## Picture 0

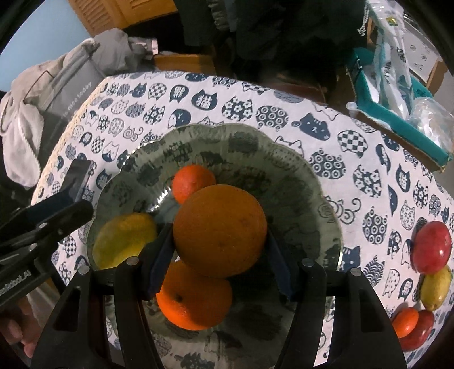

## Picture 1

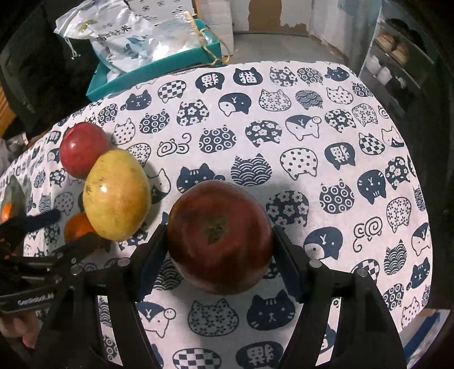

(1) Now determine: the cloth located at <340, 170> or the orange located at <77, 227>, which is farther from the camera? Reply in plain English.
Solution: The cloth is the more distant one.
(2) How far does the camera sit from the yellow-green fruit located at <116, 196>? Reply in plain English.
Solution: About 0.118m from the camera.
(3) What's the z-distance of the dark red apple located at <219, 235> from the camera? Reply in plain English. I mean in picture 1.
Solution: 0.080m, roughly.
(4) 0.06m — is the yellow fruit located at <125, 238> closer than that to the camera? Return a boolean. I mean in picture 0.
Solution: false
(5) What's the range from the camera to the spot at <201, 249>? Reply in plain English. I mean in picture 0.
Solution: Maybe 0.093m.
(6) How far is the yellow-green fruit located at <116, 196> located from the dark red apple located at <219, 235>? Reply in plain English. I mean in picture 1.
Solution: Somewhere around 0.088m.
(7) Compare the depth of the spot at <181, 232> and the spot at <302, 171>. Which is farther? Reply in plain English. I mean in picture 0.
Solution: The spot at <302, 171>, I'd say.
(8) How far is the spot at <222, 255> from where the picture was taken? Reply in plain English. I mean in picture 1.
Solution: 0.078m or so.
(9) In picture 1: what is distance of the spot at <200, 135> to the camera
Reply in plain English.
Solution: 0.191m from the camera.
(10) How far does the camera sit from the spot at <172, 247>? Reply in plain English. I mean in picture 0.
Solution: Approximately 0.103m.
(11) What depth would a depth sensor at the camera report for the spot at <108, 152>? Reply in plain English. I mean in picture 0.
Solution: 0.257m.
